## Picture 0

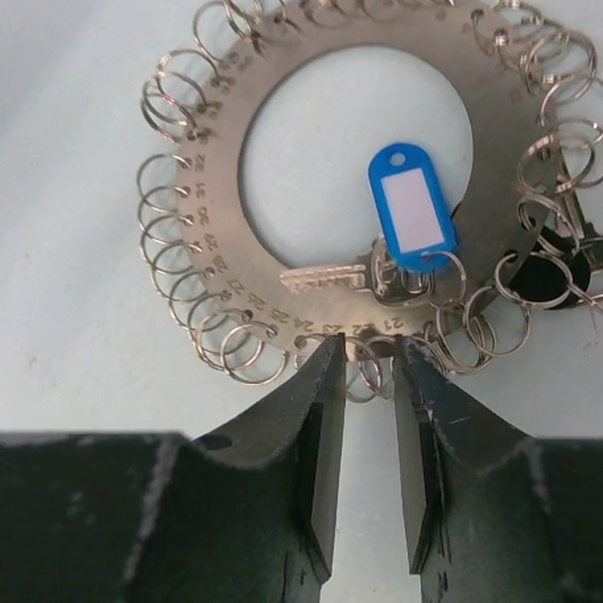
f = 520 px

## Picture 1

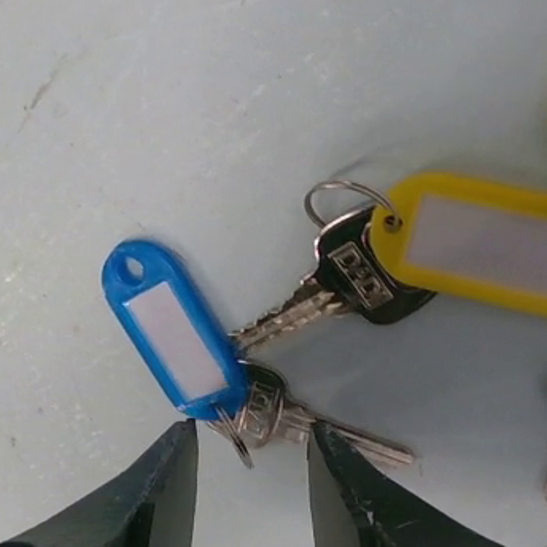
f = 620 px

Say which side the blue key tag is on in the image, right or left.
Left

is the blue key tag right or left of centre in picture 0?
Right

